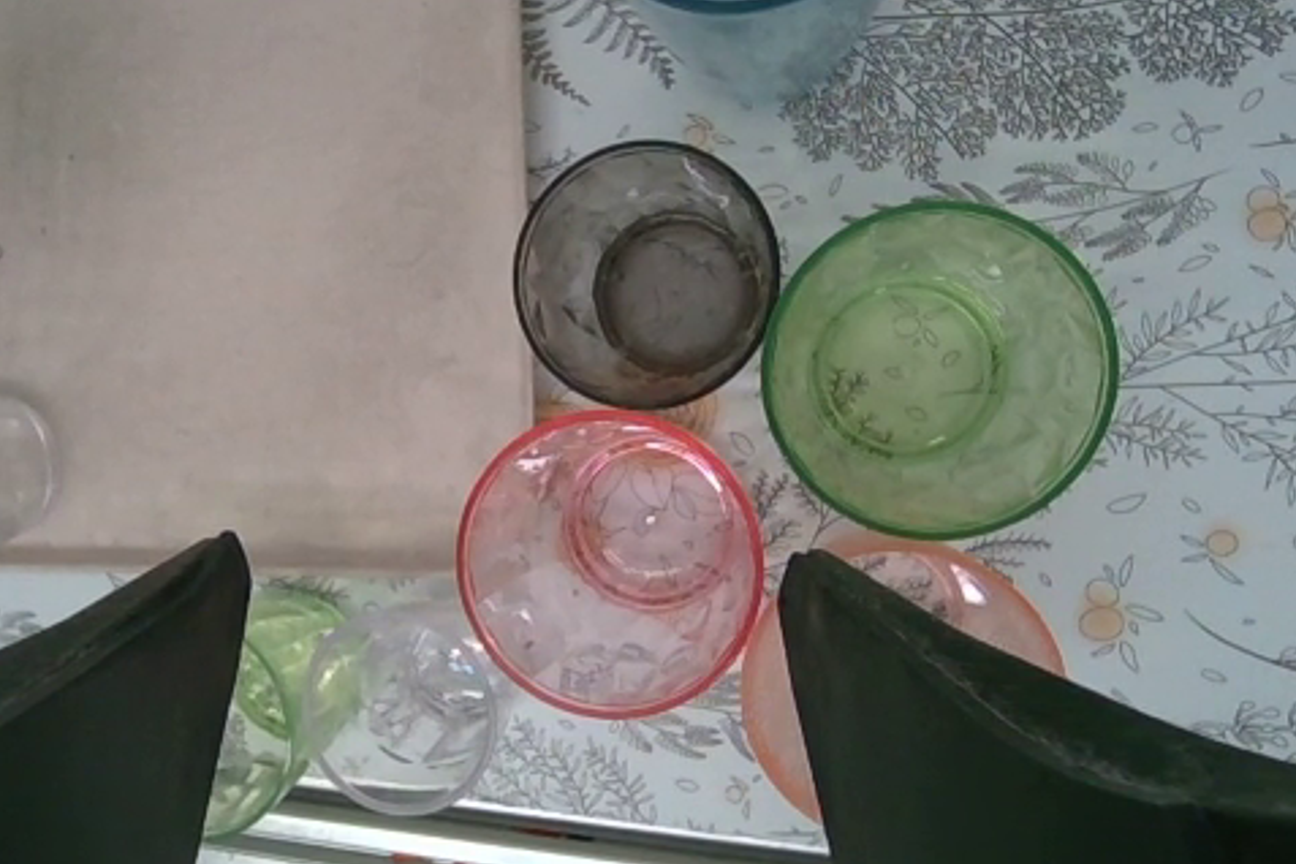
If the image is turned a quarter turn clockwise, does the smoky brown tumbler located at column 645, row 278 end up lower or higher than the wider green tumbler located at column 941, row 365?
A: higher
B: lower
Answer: A
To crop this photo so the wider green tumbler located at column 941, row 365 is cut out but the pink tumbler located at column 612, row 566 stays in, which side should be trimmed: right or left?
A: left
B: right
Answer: B
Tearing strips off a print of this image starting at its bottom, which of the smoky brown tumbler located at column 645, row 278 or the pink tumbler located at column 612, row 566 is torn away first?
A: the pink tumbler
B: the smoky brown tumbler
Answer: A
